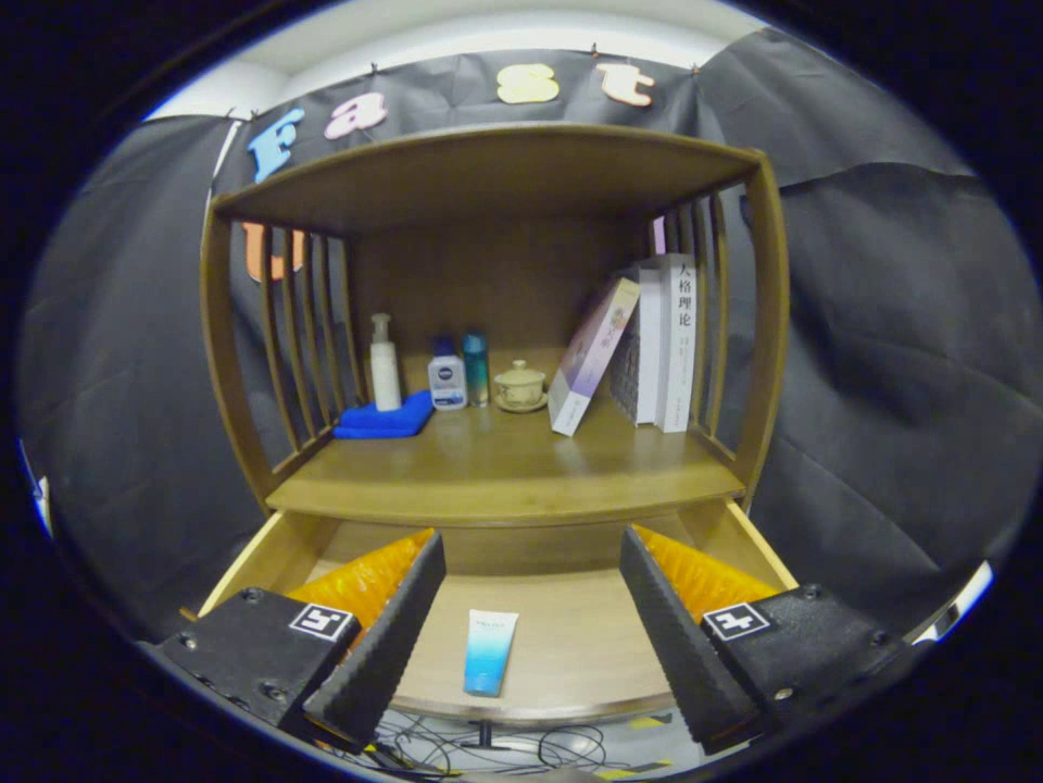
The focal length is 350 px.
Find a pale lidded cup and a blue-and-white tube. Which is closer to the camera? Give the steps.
Pale lidded cup: pixel (520, 384), depth ~ 54.2 cm
Blue-and-white tube: pixel (490, 649), depth ~ 24.6 cm
Comparison: 24.6 < 54.2
Closer to the camera: blue-and-white tube
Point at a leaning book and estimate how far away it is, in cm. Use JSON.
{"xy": [593, 353], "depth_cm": 43.3}
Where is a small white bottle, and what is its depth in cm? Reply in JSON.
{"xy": [449, 376], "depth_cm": 57.2}
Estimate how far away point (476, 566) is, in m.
0.38
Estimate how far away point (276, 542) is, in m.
0.27
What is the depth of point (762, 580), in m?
0.22
